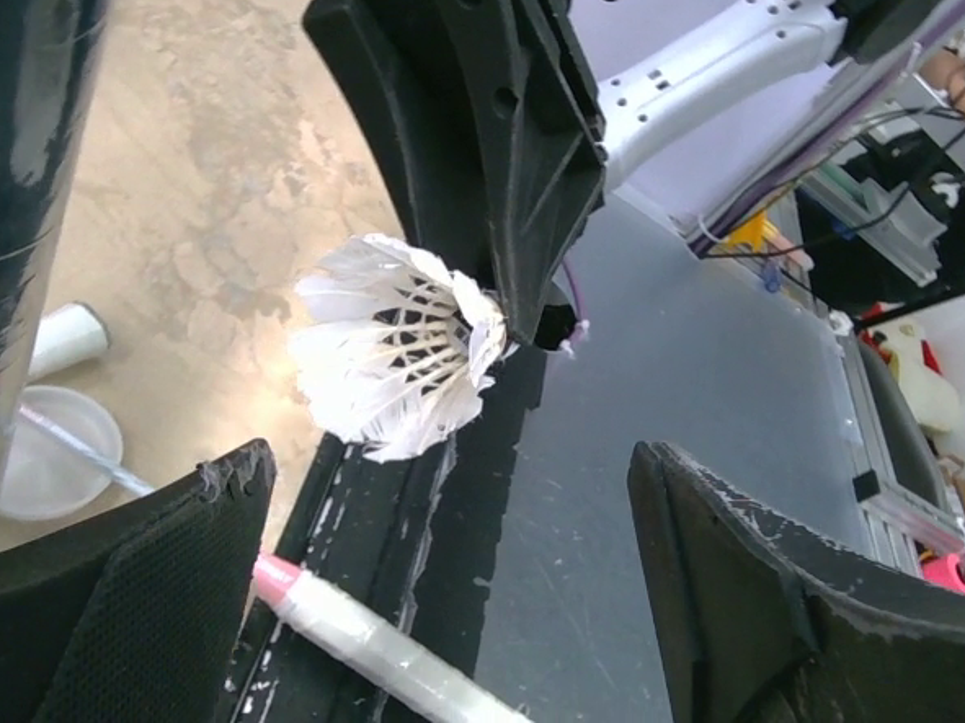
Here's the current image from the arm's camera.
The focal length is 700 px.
the shuttlecock located at [404, 343] left/right from fingers: left: 0.9 inches
jaw tips to the shuttlecock located at [404, 343] forward along the gripper's axis: 2.4 inches
